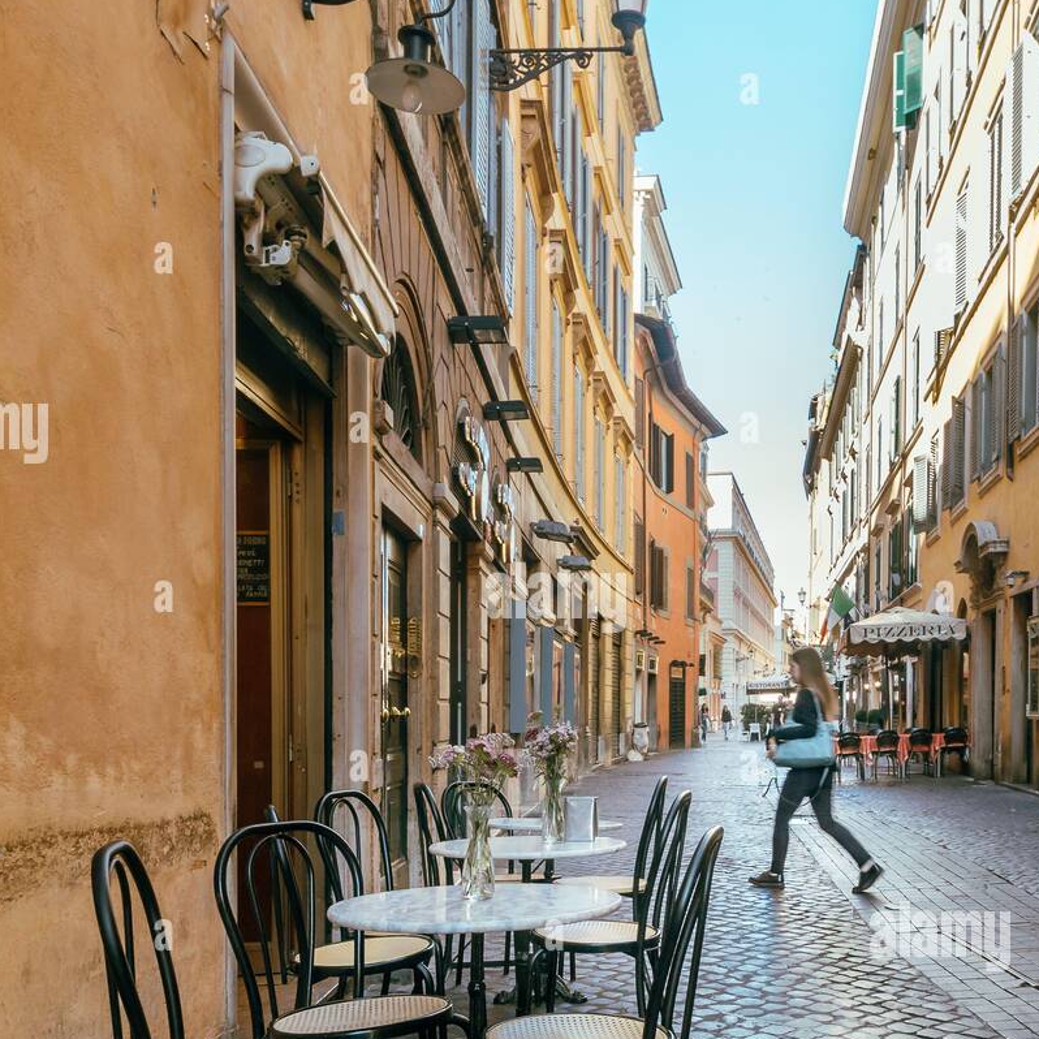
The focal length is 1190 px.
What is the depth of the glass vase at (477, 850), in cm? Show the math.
Opposite edges: (478, 785), (477, 901)
Physical size ≈ 33.2 cm
Size in the image = √((478 − 477)² + (901 − 785)²) = 116 px
Distance from the camera = focal length × physical size / size in the image = 1190 × 33.2 / 116 = 340.6 cm
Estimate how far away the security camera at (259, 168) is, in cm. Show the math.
Opposite edges: (251, 131), (251, 207)
Physical size ≈ 26.0 cm
Size in the image = 207 − 131 = 76 px
Distance from the camera = focal length × physical size / size in the image = 1190 × 26.0 / 76 = 407.1 cm
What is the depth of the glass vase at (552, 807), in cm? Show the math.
Opposite edges: (553, 772), (552, 843)
Physical size ≈ 30.3 cm
Size in the image = √((553 − 552)² + (843 − 772)²) = 71 px
Distance from the camera = focal length × physical size / size in the image = 1190 × 30.3 / 71 = 507.8 cm
